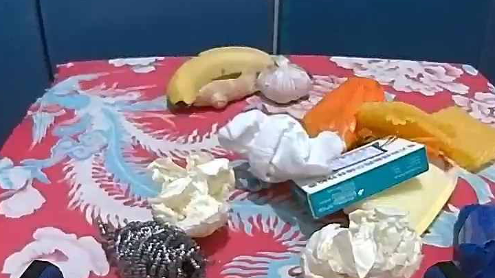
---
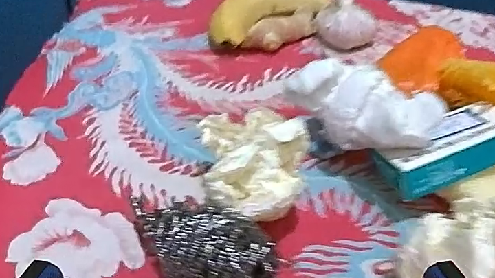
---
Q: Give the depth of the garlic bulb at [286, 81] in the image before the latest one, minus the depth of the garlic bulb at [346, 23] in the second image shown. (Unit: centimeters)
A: 7.7 centimetres
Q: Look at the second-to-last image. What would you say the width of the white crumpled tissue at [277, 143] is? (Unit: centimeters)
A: 4.8 centimetres
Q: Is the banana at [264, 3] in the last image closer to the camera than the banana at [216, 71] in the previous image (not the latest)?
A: Yes
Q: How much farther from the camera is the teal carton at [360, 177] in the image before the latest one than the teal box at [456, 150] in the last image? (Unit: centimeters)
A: 6.6 centimetres
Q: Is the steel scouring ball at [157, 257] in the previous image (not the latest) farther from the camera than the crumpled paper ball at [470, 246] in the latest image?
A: Yes
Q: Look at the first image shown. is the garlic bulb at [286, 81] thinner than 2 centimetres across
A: No
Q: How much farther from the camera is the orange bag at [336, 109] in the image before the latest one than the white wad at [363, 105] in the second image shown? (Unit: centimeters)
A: 14.7 centimetres
